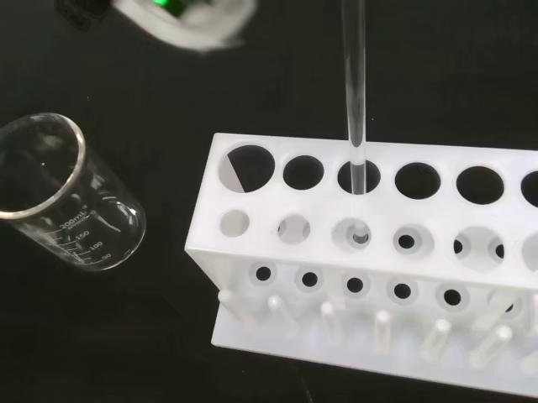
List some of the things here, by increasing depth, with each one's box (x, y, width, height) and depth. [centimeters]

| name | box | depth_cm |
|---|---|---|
| white plastic object | [186, 133, 352, 263] | 23.1 |
| glass beaker | [0, 113, 145, 158] | 33.7 |
| white plastic object | [113, 0, 144, 52] | 44.4 |

